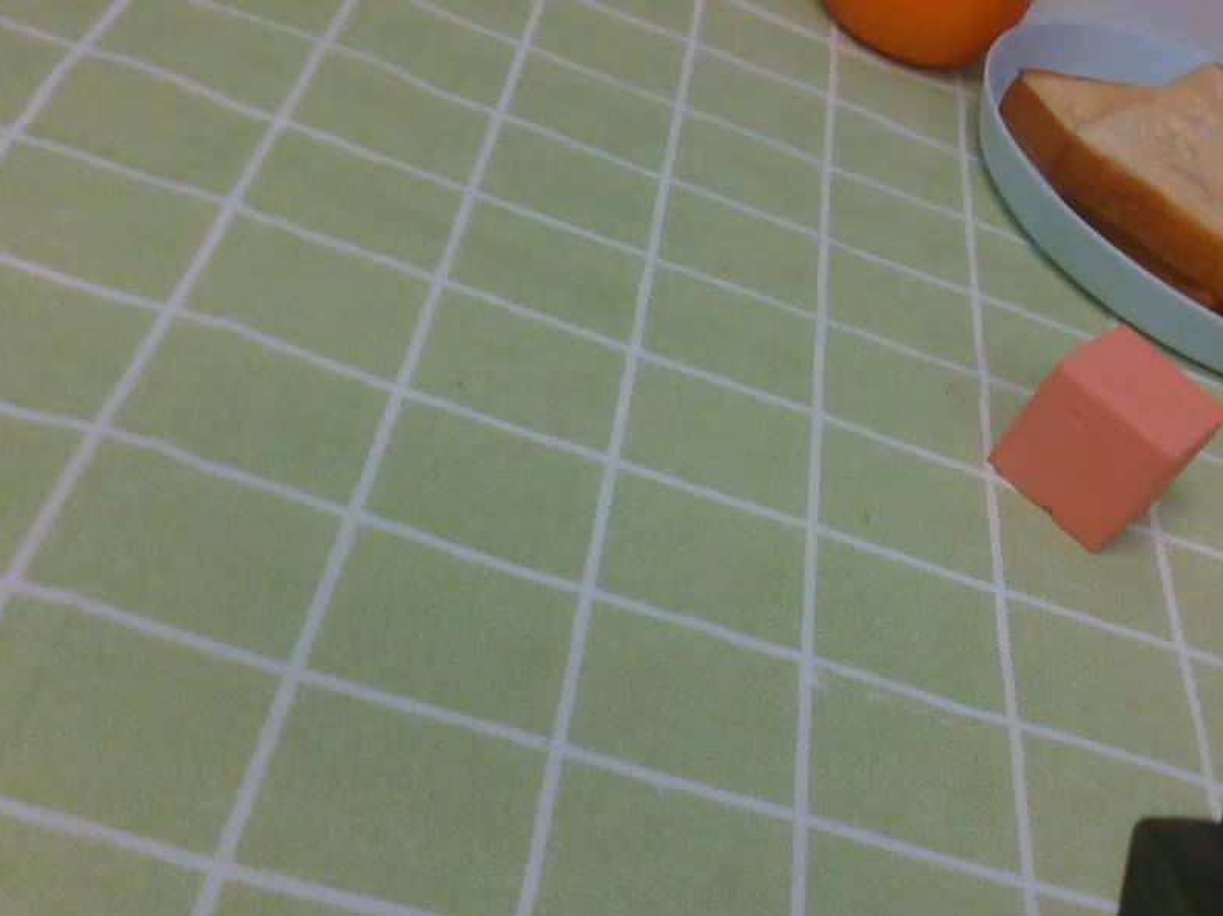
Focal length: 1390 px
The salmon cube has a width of 47 mm.
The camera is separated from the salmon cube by 335 mm.
